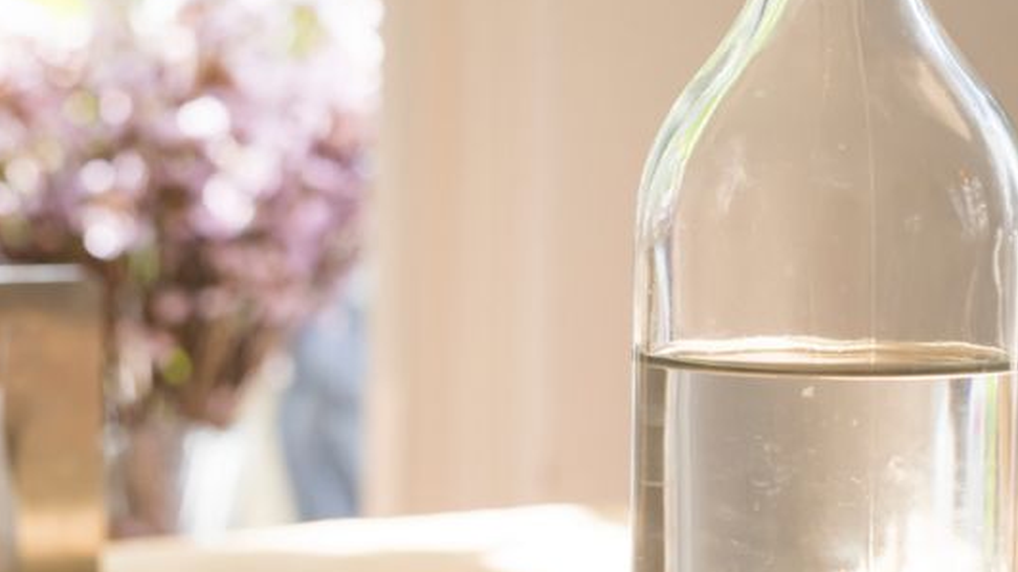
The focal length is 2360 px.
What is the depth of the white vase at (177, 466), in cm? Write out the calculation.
Opposite edges: (107, 474), (243, 474)
True size: about 16.9 cm
Size in the image = 243 - 107 = 136 px
Distance from the camera = focal length * true size / size in the image = 2360 * 16.9 / 136 = 293.3 cm
